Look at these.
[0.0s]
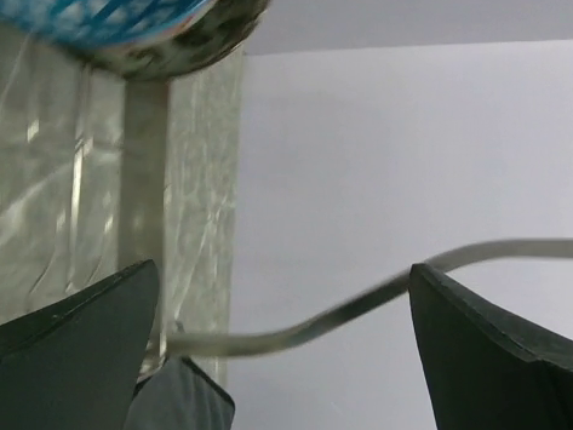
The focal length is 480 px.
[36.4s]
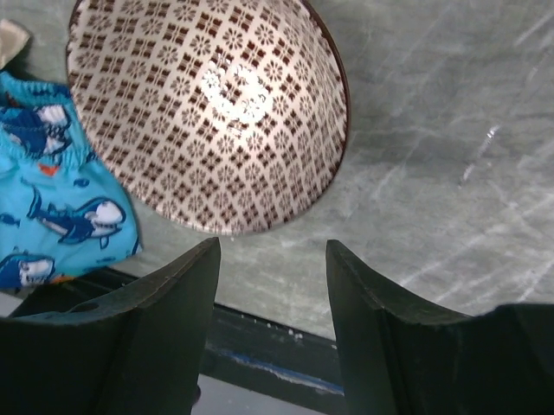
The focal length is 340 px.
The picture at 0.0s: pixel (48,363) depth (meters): 0.087
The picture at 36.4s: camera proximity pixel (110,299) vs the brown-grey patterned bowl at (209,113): pixel (110,299)
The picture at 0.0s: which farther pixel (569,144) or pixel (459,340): pixel (569,144)
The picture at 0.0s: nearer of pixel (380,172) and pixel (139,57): pixel (139,57)
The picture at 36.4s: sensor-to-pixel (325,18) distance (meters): 0.161
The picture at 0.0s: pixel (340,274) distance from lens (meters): 0.612
